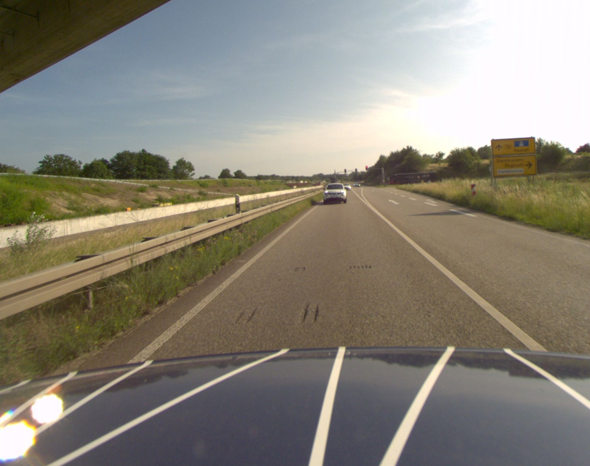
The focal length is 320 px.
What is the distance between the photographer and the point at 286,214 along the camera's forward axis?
1371 centimetres

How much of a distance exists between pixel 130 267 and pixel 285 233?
6.87 meters

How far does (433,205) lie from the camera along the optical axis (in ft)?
60.9

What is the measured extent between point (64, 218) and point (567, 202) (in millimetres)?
49349

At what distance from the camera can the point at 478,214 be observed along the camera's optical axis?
44.3 feet

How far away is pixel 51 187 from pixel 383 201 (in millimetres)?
60888

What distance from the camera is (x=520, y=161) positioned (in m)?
15.2

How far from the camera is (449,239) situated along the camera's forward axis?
27.1 feet

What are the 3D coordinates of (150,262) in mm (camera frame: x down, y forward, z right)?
(406, 5391, -2119)

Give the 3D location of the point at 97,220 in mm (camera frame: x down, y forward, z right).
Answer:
(-1972, 46284, -24939)

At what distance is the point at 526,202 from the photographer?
11754 mm

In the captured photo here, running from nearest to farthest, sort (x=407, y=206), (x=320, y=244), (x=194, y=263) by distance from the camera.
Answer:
(x=194, y=263) → (x=320, y=244) → (x=407, y=206)

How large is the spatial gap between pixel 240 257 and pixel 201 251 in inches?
38.7

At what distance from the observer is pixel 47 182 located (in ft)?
203

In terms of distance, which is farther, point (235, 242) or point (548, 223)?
point (548, 223)

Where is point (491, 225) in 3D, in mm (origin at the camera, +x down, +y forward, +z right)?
(-208, 10224, 6757)

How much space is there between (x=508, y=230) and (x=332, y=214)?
8832 millimetres

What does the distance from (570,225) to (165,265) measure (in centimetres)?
1070

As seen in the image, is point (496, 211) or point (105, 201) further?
point (105, 201)

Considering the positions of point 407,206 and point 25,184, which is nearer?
point 407,206

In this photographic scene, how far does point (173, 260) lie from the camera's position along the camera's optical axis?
20.2 feet

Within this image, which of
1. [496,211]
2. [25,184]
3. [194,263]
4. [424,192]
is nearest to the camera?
[194,263]

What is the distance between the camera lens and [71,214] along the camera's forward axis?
45853 millimetres
